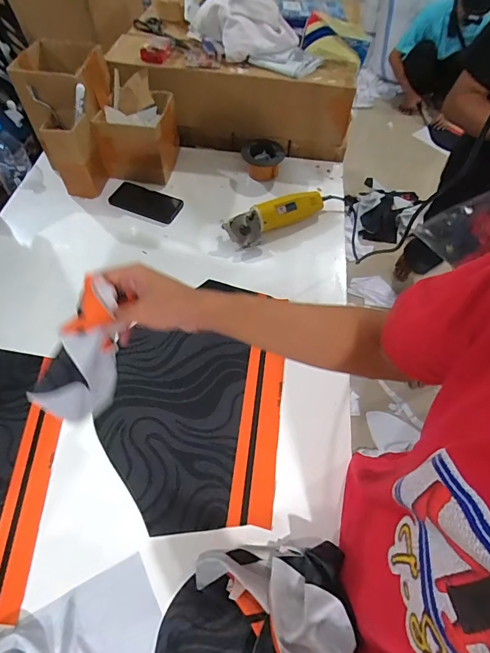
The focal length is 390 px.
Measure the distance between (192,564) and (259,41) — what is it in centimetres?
106.2

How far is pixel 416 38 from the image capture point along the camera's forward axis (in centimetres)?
217.4

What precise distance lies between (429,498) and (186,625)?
1.269ft

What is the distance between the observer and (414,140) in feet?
7.740

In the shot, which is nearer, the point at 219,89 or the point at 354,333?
the point at 354,333

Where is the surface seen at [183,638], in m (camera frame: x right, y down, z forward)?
(-0.076, 0.389, 0.512)

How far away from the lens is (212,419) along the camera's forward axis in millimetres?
660

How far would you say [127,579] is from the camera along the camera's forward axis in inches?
21.55

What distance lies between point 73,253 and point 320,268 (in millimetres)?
552

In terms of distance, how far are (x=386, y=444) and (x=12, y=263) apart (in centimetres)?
131.0

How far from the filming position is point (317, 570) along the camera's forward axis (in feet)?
1.669

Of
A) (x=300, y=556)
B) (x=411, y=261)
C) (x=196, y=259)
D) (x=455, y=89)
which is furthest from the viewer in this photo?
(x=411, y=261)

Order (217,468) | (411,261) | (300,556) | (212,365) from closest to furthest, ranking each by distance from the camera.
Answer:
(300,556), (217,468), (212,365), (411,261)

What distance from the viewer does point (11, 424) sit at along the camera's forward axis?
638 millimetres

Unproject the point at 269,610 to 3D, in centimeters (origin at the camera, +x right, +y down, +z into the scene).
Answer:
(3.1, 35.8, 51.4)

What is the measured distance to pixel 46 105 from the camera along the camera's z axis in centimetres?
80.4

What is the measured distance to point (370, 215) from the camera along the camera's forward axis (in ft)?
6.405

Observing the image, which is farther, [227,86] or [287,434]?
[227,86]

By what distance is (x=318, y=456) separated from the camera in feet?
2.093

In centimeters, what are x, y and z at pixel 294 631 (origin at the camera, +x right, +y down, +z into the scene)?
(6.0, 36.8, 49.3)

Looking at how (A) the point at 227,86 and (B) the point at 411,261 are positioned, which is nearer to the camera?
(A) the point at 227,86

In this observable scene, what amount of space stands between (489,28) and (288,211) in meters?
0.658

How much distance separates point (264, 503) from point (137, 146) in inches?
31.37
